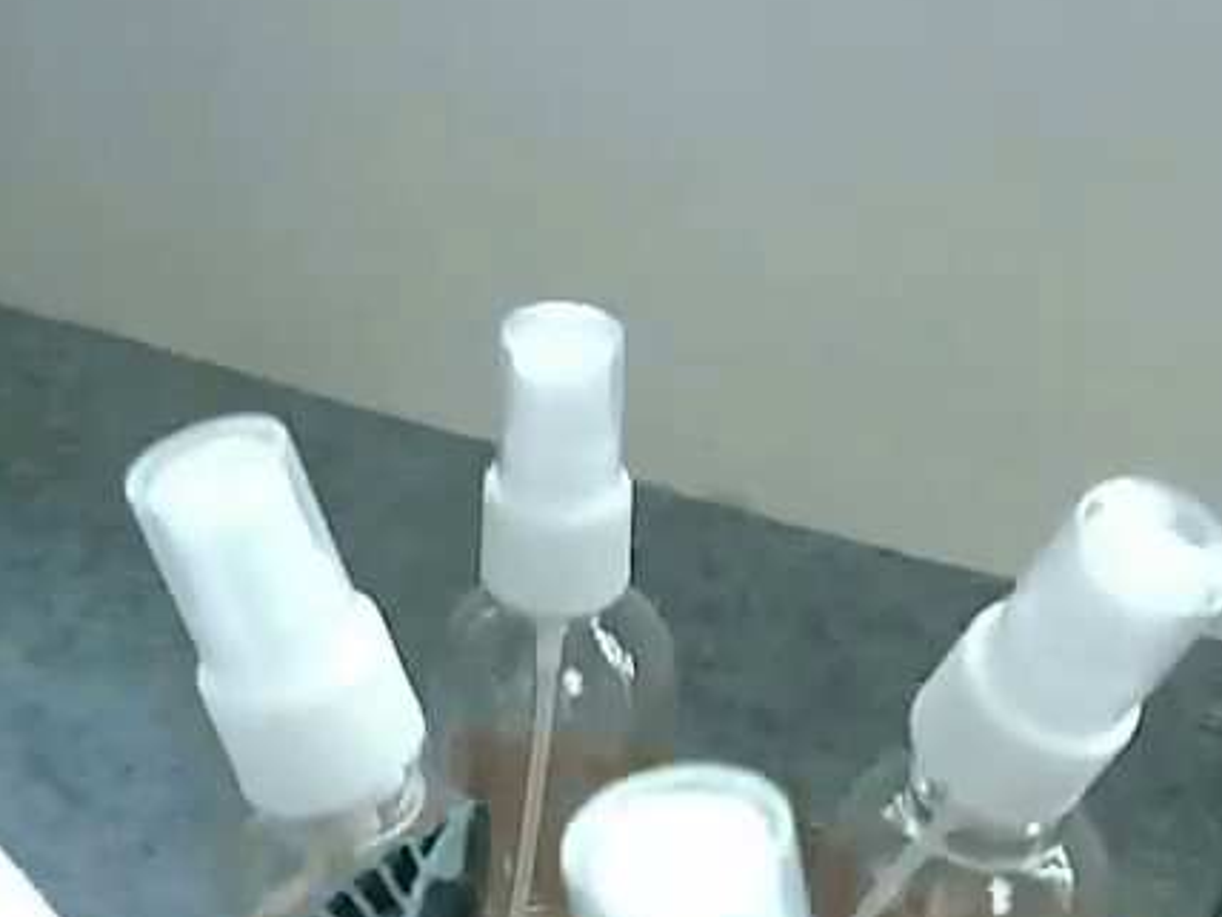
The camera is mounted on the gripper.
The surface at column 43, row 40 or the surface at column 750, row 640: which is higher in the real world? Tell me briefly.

The surface at column 43, row 40 is higher.

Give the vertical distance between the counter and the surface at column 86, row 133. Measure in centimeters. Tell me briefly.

It's 7.5cm up.

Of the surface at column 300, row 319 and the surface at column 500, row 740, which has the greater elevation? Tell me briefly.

The surface at column 500, row 740 is higher.

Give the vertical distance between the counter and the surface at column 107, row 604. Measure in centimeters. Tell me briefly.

Its height is 0.0cm.

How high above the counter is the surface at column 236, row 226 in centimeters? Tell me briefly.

Its height is 5.4cm.

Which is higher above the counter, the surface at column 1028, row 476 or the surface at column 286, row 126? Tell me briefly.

It's the surface at column 286, row 126.

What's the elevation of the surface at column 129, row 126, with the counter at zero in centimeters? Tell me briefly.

It's 8.1cm up.

